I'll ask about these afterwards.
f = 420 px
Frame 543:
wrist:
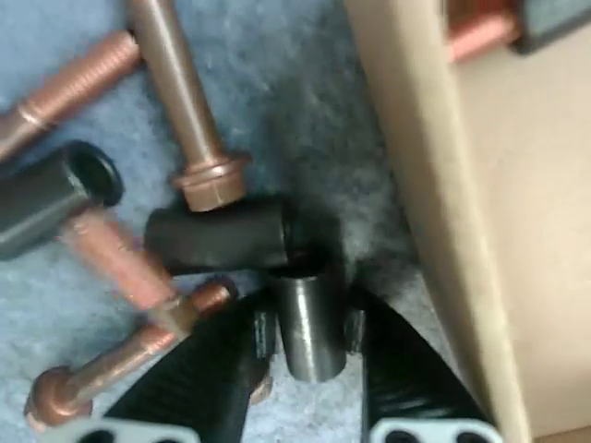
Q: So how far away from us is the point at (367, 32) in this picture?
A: About 7.4cm.
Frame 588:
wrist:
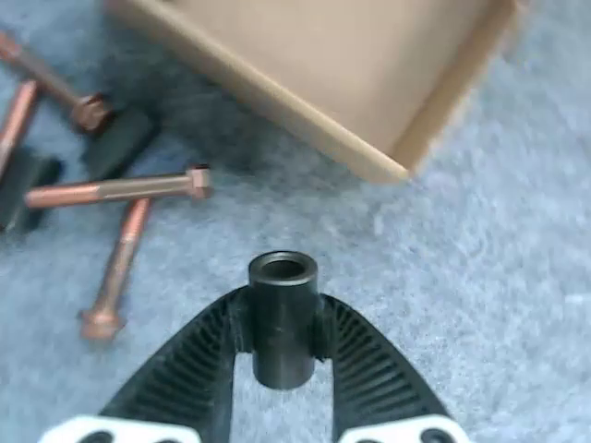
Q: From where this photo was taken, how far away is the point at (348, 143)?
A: About 14.8cm.
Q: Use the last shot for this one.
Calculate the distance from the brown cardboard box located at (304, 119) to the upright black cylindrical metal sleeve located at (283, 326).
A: About 7.5cm.
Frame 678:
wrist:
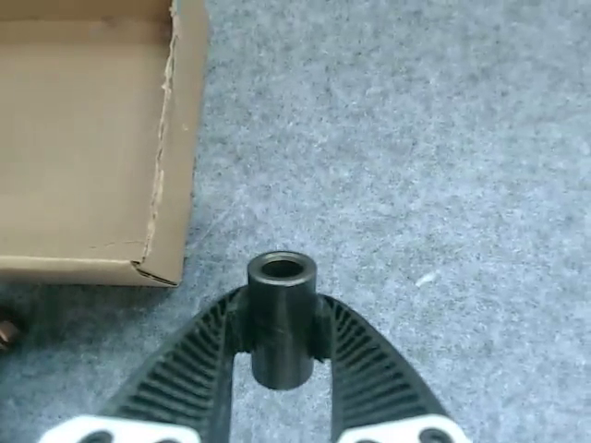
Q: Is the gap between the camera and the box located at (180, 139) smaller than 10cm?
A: No.
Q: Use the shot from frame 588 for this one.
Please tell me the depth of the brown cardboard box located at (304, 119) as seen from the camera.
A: About 14.9cm.
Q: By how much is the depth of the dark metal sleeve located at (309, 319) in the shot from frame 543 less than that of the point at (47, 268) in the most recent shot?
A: 4.6cm.
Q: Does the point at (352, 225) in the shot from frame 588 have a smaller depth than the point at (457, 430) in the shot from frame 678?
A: No.
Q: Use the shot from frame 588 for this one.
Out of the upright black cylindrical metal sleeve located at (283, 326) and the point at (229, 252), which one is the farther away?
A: The point at (229, 252).
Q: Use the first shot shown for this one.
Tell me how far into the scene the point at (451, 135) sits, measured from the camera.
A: About 5.0cm.
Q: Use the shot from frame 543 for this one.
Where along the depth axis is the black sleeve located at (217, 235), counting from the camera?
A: About 10.0cm.
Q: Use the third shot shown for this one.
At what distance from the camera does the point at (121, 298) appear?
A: About 19.8cm.
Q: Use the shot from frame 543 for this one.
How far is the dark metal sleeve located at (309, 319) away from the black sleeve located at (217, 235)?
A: About 3.1cm.
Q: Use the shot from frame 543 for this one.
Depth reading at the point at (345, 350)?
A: About 11.3cm.
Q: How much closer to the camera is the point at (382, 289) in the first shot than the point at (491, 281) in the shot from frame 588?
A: 8.6cm.
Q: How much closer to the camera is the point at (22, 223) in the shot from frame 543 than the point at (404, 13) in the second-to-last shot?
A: 9.8cm.
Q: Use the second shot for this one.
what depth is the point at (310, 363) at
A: About 12.1cm.
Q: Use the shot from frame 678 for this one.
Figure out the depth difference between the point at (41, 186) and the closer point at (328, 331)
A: About 9.9cm.
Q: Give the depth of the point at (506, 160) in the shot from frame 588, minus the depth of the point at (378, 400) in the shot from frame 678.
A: 12.1cm.
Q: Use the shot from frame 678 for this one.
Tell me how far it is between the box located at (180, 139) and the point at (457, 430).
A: About 15.3cm.
